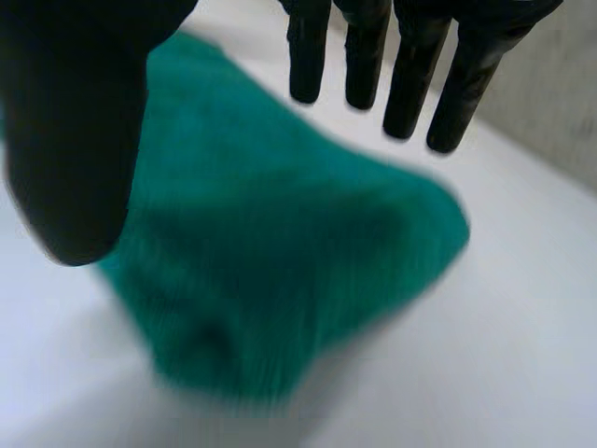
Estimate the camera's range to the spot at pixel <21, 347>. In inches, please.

6.6 inches.

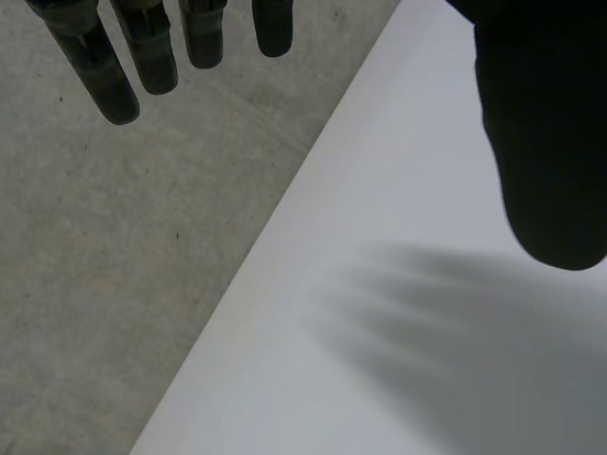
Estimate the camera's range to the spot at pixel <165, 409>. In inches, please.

22.1 inches.

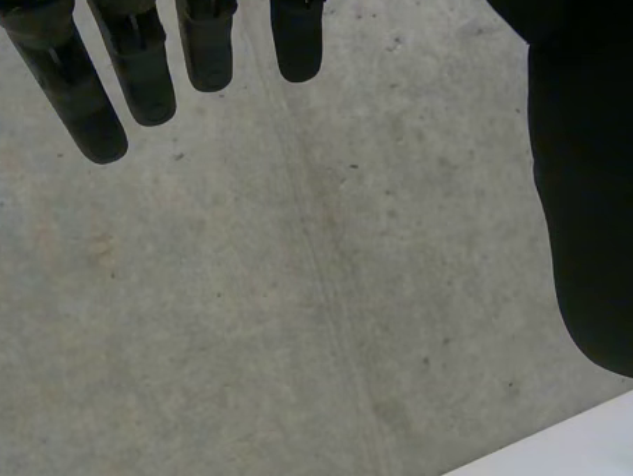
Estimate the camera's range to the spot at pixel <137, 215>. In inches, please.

25.2 inches.

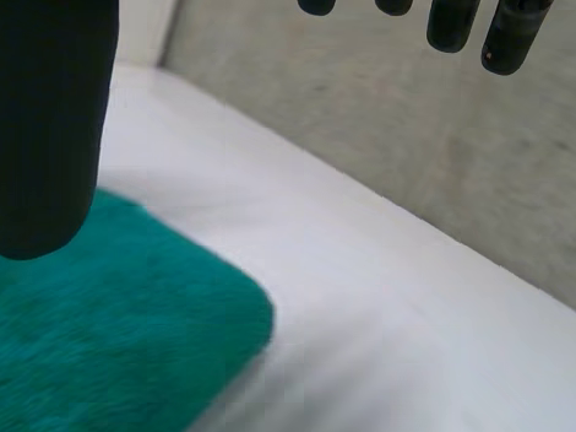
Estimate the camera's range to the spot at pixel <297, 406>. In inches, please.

11.5 inches.

